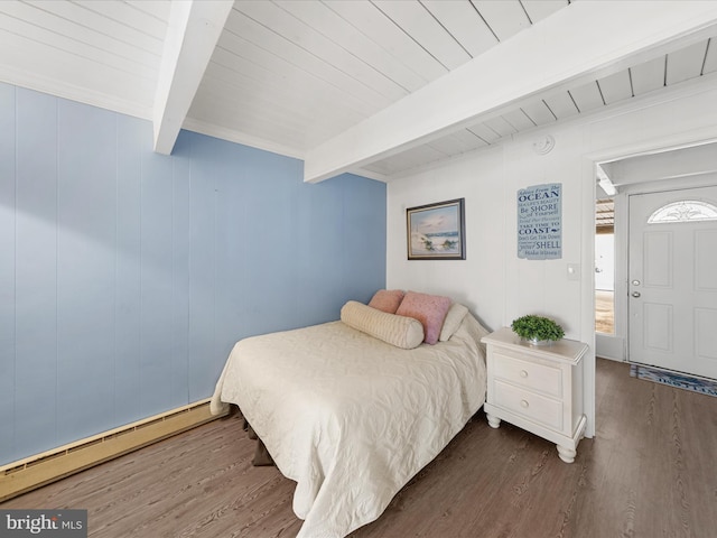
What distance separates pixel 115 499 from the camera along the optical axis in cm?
149

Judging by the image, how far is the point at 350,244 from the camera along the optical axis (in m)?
3.08

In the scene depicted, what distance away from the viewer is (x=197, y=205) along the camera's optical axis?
2.12 meters

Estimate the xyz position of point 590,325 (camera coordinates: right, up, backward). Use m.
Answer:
(1.68, -0.41, -1.98)

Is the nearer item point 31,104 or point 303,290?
point 31,104

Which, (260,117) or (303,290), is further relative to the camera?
(303,290)

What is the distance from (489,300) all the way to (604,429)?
4.04 feet

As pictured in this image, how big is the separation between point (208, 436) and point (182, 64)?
7.45ft

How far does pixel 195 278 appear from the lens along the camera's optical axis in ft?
6.91

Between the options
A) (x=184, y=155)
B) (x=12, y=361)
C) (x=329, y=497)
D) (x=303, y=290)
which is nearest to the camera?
(x=329, y=497)

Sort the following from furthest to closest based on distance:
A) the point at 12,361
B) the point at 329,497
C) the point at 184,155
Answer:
the point at 184,155 → the point at 12,361 → the point at 329,497

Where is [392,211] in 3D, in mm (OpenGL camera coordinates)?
(430, 727, -3459)

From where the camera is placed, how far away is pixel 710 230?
2.79 m

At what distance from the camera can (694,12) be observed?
2.89 ft

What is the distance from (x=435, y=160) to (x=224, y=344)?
107 inches

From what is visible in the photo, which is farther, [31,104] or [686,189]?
[686,189]

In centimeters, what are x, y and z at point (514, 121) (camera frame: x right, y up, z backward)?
(119, 112, -209)

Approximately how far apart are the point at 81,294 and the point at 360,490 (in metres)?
1.98

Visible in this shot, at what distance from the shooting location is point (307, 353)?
1919 mm

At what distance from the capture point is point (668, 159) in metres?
2.81

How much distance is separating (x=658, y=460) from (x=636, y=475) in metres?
0.28

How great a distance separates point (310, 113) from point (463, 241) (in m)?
1.81

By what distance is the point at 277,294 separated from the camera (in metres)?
2.54
